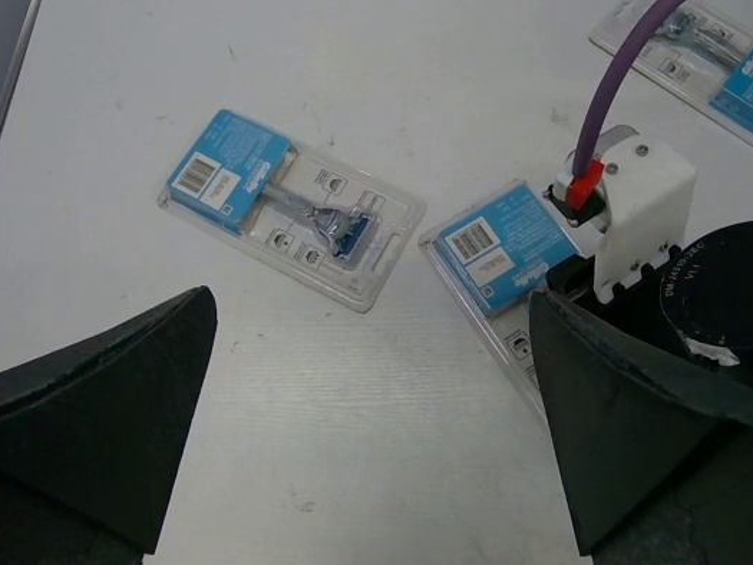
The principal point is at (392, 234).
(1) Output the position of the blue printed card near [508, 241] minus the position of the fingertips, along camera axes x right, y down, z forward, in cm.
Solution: (8.9, -1.2, 26.2)
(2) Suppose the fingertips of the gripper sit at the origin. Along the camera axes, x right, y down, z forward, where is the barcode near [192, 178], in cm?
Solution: (-15.0, -6.0, 28.6)
